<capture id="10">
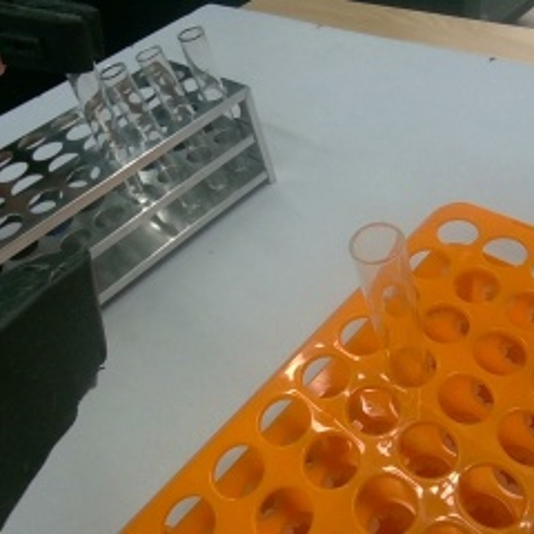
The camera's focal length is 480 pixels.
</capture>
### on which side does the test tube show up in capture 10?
Right.

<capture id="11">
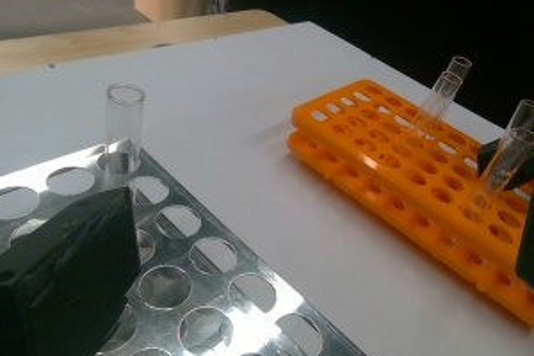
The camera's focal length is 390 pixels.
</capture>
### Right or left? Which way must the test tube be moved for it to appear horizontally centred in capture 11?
Right.

